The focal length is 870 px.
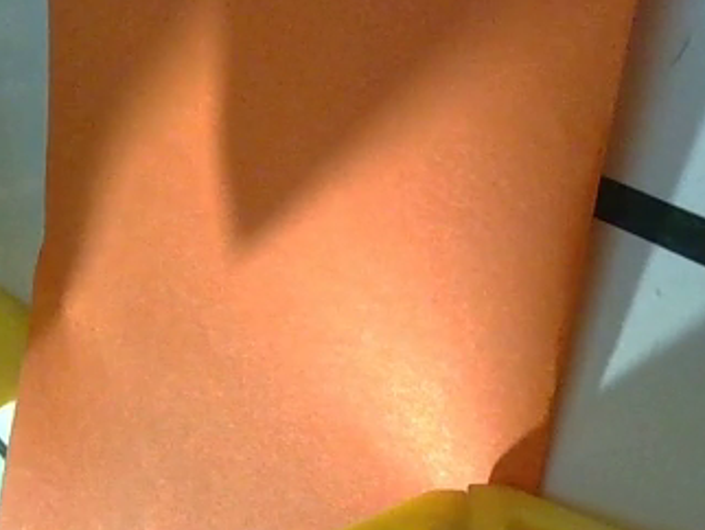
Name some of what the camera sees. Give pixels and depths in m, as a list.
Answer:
- orange paper (342,121): 0.095 m

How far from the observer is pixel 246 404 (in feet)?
0.389

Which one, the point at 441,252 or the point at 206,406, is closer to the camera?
the point at 441,252

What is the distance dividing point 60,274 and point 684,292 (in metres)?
0.108

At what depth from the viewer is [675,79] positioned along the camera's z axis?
7.1 centimetres

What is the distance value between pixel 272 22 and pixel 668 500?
0.067 meters

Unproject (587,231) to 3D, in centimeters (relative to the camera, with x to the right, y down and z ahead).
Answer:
(2.2, -0.3, 7.9)

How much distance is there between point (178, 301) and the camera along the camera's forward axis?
0.126 meters

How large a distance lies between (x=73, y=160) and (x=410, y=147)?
2.83 inches

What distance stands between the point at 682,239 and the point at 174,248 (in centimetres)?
7.4

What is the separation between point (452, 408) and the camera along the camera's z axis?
92 millimetres

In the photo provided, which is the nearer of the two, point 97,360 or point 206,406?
point 206,406

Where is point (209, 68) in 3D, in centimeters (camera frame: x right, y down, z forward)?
(-1.8, -2.5, 11.1)

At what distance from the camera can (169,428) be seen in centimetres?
13.3

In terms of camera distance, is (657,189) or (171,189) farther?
(171,189)

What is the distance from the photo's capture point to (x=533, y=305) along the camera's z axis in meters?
0.083

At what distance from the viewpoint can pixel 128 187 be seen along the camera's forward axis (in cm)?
13.0

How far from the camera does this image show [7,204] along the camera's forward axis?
0.168 metres
